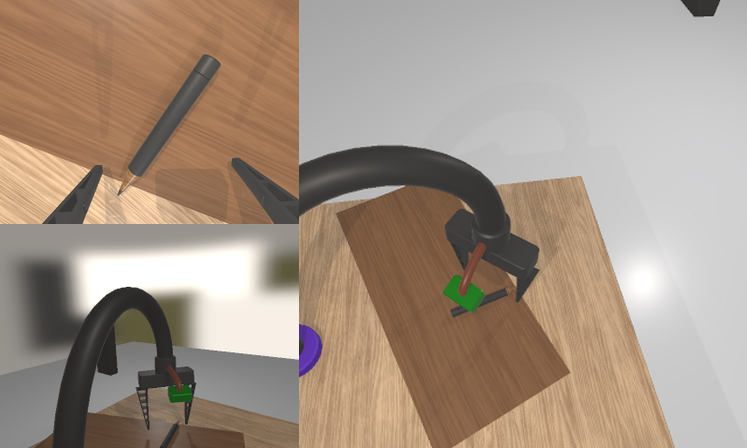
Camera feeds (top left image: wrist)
> I want the depth gap: how far behind the surface at x=184, y=21 is the surface at x=171, y=148?
29 millimetres.
> Camera-to-marker at x=171, y=118 range?
127 millimetres.
> Range to the surface at x=55, y=53?
127 millimetres.
> Estimate depth: the surface at x=33, y=28.
122 millimetres.
